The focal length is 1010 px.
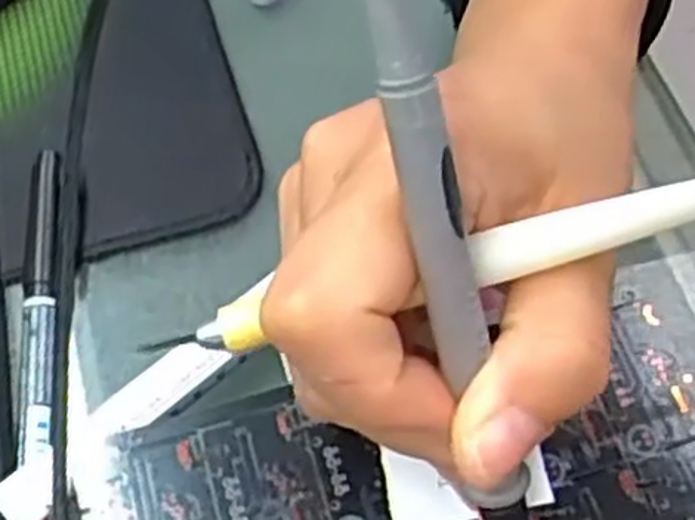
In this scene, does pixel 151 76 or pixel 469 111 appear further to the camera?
pixel 151 76

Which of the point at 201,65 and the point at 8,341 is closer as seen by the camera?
the point at 8,341

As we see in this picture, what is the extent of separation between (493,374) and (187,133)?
0.600ft

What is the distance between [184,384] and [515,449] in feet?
0.379

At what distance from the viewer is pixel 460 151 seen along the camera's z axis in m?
0.186

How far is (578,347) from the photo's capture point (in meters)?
0.185

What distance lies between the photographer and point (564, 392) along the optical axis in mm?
185

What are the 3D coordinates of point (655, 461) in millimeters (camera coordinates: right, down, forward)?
(73, 47, 242)

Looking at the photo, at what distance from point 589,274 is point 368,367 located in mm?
49

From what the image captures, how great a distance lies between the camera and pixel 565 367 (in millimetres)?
185

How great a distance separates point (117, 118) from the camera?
34.4cm

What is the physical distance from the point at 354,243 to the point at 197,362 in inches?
4.41

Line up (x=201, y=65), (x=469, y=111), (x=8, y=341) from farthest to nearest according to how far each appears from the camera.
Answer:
(x=201, y=65), (x=8, y=341), (x=469, y=111)

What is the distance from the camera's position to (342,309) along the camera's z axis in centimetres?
17.2

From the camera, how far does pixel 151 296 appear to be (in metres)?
0.307

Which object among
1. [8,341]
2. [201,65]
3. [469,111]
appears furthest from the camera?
[201,65]

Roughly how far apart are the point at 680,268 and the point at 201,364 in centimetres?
14.9

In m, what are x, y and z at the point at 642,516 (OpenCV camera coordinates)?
(0.067, 0.058, 0.235)

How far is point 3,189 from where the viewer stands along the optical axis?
0.321m

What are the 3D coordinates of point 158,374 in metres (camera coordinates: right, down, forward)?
(-0.050, 0.030, 0.274)

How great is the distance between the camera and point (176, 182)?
0.326m
